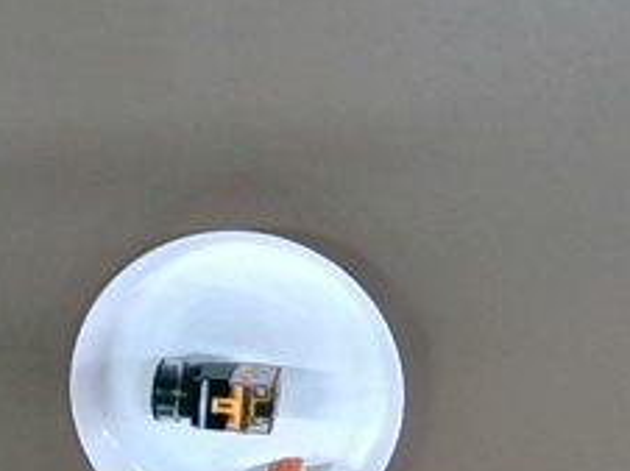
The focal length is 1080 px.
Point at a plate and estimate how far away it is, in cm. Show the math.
Location: (241, 296)
Edge pixels: (71, 391), (402, 391)
Size in the image = 402 - 71 = 331 px
Actual size ~ 18.4 cm
Depth = focal length * actual size / size in the image = 1080 * 18.4 / 331 = 60.0 cm
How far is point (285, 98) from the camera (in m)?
0.58
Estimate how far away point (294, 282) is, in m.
0.60
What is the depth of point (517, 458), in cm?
62.1
